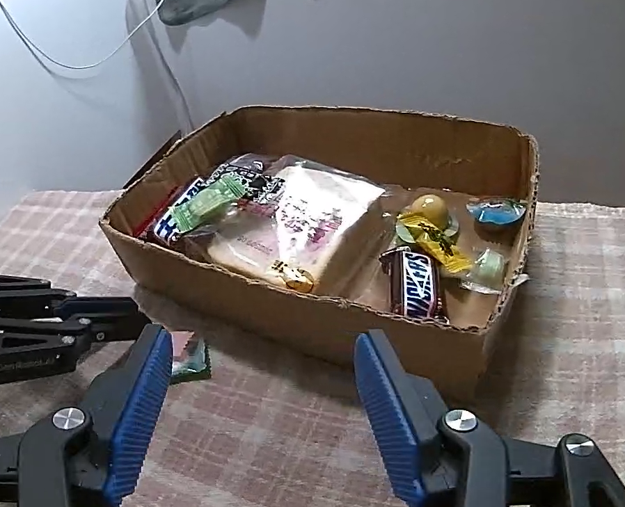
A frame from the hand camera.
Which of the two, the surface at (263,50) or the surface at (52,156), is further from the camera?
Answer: the surface at (263,50)
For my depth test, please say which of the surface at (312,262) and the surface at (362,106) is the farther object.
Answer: the surface at (362,106)
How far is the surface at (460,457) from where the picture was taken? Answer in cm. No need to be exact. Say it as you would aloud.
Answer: seven centimetres
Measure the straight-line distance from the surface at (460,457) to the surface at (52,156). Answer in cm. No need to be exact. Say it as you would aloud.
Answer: sixty-seven centimetres
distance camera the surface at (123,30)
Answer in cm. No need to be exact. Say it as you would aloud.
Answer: sixty-six centimetres
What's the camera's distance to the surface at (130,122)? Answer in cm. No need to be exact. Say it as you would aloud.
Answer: seventy-two centimetres
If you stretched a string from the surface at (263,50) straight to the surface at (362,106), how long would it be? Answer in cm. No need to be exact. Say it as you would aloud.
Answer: twenty centimetres
